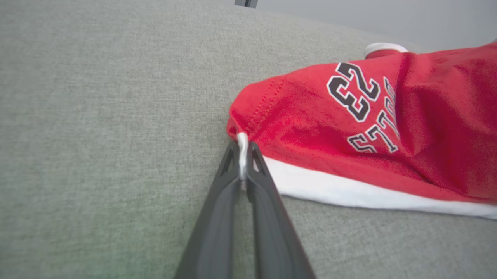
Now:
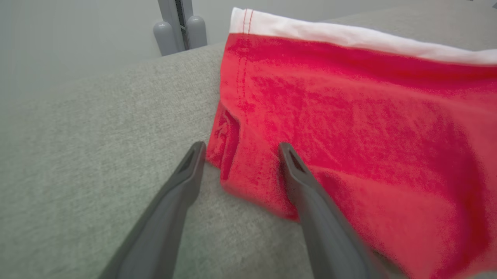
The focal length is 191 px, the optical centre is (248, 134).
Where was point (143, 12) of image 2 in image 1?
out of view
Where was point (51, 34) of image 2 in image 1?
out of view
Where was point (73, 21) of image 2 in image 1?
out of view
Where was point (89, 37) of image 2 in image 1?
out of view
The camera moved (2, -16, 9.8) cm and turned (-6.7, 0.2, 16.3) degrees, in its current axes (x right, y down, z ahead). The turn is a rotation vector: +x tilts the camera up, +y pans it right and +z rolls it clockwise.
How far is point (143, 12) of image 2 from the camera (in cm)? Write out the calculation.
Same point in image 1: out of view, so can't triangulate
Depth ≈ 34.2 cm
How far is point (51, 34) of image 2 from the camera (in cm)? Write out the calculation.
Same point in image 1: out of view, so can't triangulate
Depth ≈ 30.8 cm
